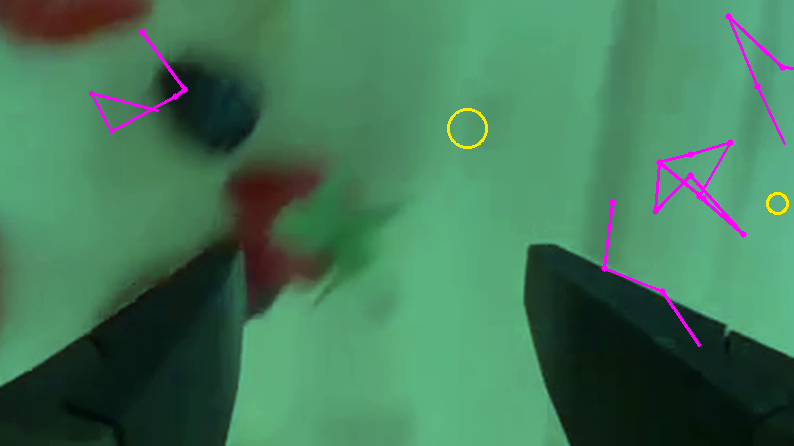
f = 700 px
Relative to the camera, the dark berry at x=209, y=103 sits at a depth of 184 mm.
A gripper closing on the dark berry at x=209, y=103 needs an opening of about 30 mm.
